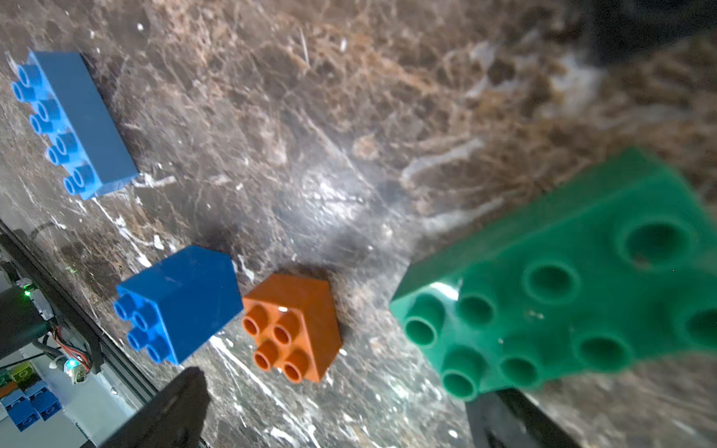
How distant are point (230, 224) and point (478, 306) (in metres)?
0.110

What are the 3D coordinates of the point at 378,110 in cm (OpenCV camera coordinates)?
(0.6, -3.1, 8.7)

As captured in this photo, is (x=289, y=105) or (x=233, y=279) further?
(x=233, y=279)

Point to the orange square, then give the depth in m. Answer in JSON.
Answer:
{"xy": [291, 327], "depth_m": 0.107}

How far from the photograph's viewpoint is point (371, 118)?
88mm

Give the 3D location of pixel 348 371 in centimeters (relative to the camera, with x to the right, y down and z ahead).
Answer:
(-0.5, 6.2, 13.7)

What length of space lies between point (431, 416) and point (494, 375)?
58 millimetres

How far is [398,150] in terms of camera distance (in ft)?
0.290

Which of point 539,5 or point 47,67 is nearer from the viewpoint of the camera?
point 539,5

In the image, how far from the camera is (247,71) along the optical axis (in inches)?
3.97

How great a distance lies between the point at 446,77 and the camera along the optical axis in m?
0.076

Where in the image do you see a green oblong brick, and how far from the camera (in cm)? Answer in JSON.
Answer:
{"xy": [580, 279], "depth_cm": 5.9}

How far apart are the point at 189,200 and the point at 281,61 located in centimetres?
8.8

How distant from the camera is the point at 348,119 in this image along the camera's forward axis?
9.2 cm

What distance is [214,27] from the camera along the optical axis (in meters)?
0.100

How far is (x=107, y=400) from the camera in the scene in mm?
388

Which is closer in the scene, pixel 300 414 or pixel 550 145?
pixel 550 145

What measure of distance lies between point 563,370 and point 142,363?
1.103ft

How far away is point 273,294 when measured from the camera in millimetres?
117
